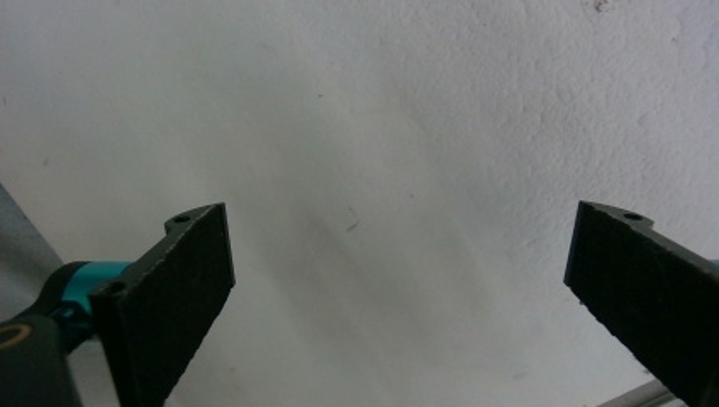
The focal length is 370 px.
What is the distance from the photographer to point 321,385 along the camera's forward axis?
0.467 ft

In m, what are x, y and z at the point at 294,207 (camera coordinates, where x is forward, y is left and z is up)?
(0.131, 0.023, -0.002)

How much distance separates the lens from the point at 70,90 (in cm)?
12.5

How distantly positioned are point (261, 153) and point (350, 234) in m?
0.042

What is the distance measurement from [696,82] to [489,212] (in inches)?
3.10

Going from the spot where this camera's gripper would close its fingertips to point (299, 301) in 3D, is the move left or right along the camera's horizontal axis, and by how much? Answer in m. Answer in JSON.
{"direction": "left", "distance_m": 0.031}

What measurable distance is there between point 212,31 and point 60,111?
6.1 cm

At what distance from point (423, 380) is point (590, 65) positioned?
0.126 meters

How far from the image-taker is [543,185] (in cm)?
12.7

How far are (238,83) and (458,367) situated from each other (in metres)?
0.130

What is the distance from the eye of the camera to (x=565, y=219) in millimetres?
128

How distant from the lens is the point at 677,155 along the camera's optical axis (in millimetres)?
124

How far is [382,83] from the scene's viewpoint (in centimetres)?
12.3

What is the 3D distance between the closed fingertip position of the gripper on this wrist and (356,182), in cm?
2.3

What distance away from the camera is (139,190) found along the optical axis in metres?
0.130

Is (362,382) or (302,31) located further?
(362,382)

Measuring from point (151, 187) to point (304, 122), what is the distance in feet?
0.193

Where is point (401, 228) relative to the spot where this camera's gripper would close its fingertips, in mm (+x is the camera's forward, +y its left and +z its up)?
(18, -6, -2)

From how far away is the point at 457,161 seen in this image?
12.6cm

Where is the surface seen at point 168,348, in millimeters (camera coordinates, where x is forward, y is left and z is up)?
(70, 36, -28)

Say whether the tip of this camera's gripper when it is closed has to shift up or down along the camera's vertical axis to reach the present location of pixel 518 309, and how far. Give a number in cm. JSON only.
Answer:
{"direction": "down", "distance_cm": 3.2}

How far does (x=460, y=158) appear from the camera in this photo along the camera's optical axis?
126 millimetres

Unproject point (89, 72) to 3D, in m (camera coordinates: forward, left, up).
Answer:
(0.124, 0.091, 0.044)
